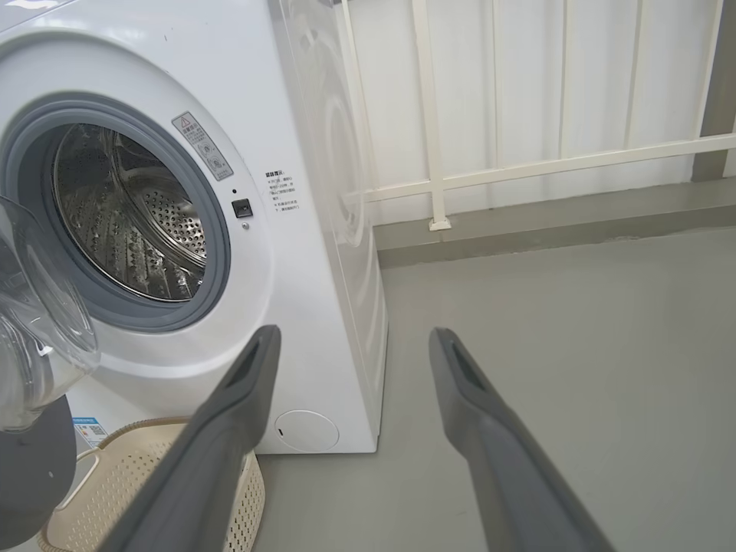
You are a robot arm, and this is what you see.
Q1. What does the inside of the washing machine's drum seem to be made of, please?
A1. Shiny perforated metal

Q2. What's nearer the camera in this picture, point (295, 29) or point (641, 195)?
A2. Point (295, 29)

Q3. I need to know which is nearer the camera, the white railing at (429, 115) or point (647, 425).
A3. Point (647, 425)

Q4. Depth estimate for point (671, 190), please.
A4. 122.6 cm

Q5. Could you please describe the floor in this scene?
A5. The floor is smooth, plain and grey.

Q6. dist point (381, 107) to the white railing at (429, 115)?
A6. 15.9 cm

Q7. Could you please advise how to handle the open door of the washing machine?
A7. Swing it gently on its hinge.

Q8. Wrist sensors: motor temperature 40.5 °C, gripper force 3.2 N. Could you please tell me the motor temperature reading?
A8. 40.5 °C

